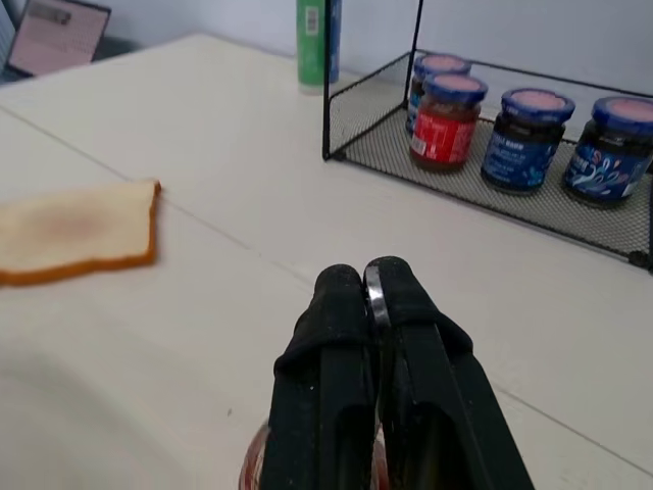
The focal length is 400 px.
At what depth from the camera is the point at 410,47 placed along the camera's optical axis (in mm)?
538

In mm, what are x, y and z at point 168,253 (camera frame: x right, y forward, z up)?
(-119, 308, -6)

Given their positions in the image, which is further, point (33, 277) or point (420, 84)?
point (420, 84)

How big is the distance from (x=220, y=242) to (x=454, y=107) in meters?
0.23

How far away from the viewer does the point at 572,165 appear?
36.0cm

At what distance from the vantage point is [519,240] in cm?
32.9

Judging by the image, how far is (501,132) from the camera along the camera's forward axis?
1.146 feet

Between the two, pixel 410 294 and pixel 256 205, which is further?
pixel 256 205

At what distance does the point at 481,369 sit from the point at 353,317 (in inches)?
0.89

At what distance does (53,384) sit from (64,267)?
89 mm

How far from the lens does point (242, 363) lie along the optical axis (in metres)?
0.24

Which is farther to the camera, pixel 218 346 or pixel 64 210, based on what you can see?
pixel 64 210

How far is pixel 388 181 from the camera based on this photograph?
0.39 m

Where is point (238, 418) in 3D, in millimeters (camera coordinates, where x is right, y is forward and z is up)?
(-45, 212, -91)

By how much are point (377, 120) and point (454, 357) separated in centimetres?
45.1

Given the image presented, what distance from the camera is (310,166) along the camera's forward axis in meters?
0.41

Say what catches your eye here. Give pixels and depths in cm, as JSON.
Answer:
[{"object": "paler slice", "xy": [71, 230], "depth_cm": 30.5}]

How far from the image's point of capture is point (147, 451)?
0.20 meters
